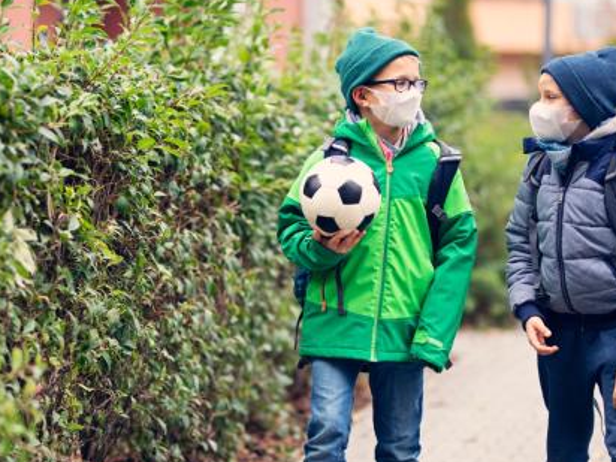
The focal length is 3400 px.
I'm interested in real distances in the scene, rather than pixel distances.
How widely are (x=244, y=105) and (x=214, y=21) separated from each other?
0.39 metres

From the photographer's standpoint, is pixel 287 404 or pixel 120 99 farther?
pixel 287 404

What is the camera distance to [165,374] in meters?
13.5

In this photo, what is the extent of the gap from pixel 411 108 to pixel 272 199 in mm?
4428

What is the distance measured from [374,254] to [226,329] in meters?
3.35

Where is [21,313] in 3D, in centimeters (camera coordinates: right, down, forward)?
(-93, 27, 1106)

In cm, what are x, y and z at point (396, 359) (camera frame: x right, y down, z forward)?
(31, 44, 1167)

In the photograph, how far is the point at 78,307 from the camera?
39.4 feet

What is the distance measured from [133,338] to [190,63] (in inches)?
88.1

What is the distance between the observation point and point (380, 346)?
459 inches

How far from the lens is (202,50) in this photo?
14804mm

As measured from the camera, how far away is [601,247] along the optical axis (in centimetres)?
1125

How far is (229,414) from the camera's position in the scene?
15.8m

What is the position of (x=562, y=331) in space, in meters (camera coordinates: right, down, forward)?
(0.87, 0.34, 11.67)

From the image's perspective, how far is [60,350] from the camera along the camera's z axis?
38.1ft

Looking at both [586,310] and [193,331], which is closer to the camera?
[586,310]

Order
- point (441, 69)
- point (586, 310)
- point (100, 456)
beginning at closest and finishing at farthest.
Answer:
point (586, 310)
point (100, 456)
point (441, 69)

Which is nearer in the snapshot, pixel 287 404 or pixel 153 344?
pixel 153 344

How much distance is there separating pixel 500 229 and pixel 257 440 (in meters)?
12.0

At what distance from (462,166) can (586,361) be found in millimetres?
14027

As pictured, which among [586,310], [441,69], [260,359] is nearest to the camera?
[586,310]

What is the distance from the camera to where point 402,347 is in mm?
11696

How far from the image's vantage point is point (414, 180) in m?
11.8
